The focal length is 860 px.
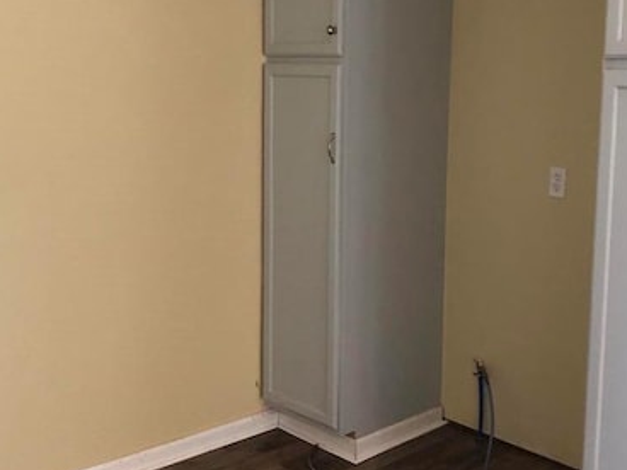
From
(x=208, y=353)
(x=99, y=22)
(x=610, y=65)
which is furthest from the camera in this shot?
(x=208, y=353)

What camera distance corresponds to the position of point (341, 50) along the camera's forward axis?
3064mm

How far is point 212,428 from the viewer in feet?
11.4

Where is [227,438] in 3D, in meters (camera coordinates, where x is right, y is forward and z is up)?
(-0.35, 3.52, -0.81)

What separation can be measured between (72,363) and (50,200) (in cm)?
59

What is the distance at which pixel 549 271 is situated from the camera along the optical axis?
10.7 ft

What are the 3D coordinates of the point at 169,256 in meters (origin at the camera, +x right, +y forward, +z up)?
(-0.54, 3.24, -0.08)

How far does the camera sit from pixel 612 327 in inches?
95.7

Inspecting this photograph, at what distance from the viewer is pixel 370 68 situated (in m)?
3.15

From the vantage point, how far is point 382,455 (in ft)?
11.3

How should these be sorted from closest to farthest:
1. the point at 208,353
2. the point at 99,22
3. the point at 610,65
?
the point at 610,65 < the point at 99,22 < the point at 208,353

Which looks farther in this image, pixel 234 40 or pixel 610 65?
pixel 234 40

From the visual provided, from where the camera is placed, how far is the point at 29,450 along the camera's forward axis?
2972 millimetres

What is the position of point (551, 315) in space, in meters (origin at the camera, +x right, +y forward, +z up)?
(0.90, 3.29, -0.30)

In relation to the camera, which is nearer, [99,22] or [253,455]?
[99,22]

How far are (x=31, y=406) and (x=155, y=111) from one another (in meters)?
1.10

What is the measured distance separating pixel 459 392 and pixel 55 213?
181 cm

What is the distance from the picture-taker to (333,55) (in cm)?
309

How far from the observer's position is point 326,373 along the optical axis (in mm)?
3322

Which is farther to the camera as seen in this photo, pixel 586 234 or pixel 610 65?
pixel 586 234

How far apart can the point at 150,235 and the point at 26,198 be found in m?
0.50

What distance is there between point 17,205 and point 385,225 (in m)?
1.35

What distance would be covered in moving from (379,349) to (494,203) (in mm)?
734
